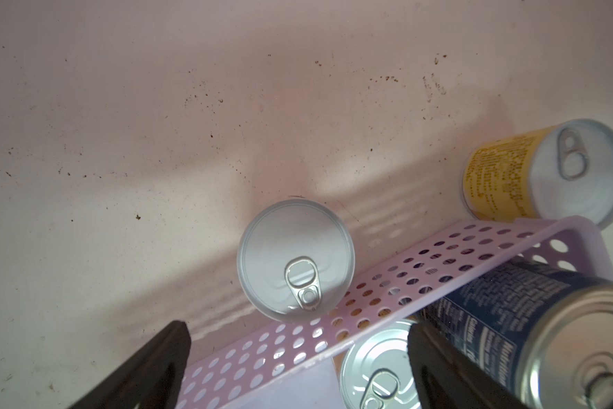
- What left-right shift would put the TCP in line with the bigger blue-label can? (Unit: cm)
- Right: 10.7 centimeters
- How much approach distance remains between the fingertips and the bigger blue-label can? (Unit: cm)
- About 1.3 centimeters
